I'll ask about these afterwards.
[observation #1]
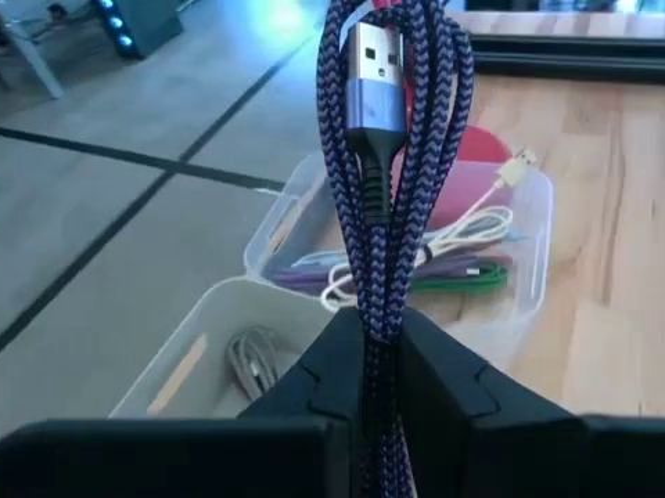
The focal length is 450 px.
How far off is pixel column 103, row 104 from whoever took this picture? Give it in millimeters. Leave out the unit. 2672
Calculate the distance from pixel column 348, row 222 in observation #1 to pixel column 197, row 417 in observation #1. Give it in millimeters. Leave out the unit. 264
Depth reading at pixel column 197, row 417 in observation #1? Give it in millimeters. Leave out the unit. 311
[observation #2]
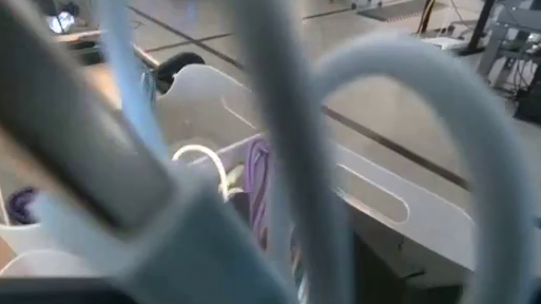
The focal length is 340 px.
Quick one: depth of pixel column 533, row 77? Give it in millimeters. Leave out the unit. 2260
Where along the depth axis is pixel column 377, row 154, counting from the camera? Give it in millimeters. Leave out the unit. 1805
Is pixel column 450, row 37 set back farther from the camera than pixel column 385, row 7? no
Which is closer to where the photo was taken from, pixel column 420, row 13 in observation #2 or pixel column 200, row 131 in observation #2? pixel column 200, row 131 in observation #2
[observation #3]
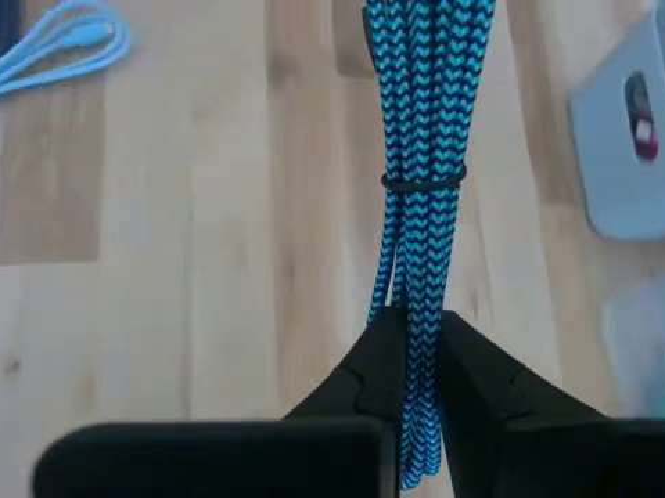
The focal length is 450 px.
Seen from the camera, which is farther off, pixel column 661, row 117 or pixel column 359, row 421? pixel column 661, row 117
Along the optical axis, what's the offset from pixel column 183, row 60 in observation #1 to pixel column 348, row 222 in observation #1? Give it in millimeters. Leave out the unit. -2782
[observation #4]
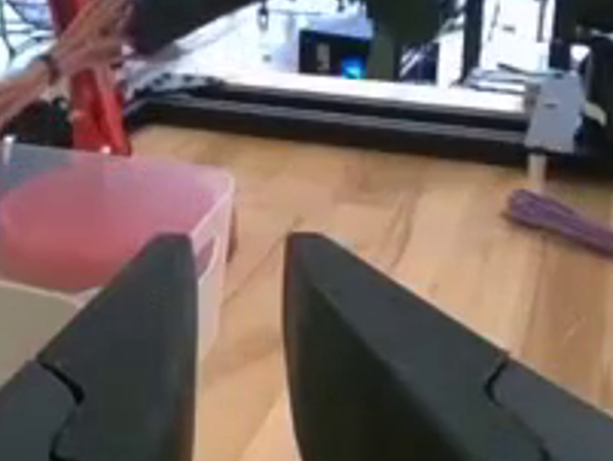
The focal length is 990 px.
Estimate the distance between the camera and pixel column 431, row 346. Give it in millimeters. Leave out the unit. 81
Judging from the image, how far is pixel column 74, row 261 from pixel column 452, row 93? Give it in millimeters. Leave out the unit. 430
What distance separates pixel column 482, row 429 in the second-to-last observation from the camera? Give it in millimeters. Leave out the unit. 64
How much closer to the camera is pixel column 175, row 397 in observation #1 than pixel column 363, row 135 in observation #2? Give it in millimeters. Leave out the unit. 1671
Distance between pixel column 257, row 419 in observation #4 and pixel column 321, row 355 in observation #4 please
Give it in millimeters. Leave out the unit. 364
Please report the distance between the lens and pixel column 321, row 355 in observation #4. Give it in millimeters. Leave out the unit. 92
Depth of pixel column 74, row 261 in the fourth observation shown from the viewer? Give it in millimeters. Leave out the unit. 516
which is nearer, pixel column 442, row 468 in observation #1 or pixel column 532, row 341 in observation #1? pixel column 442, row 468 in observation #1
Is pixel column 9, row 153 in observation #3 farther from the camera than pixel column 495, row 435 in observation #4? yes
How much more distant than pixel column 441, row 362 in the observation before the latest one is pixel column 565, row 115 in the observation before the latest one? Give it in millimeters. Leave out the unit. 223
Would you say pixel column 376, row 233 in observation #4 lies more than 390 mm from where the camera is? yes
